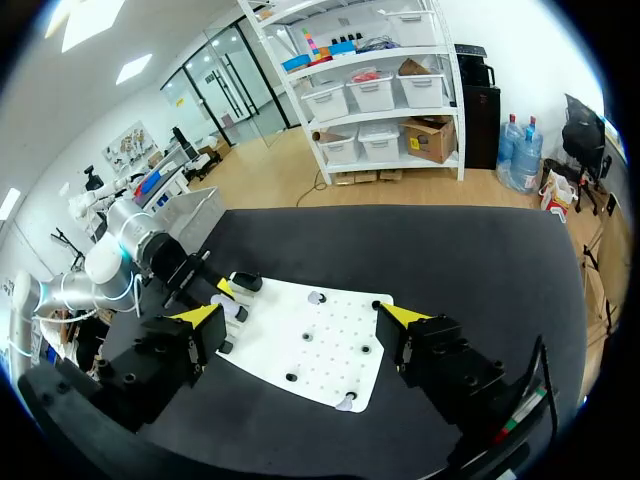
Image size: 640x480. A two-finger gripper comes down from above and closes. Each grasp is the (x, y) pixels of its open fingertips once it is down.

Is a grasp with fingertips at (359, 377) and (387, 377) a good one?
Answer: No

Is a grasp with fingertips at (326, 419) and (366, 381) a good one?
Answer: Yes

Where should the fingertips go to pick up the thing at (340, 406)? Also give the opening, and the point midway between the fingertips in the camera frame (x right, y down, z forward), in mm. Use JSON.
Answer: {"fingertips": [[331, 400], [364, 400]], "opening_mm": 38, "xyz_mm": [45, 188, 180]}

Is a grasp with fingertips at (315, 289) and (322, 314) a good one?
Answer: Yes

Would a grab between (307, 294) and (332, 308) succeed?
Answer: Yes

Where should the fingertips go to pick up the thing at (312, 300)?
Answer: [[308, 291], [330, 313]]

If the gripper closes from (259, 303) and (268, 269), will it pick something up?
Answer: Yes

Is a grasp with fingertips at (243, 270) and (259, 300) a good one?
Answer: Yes

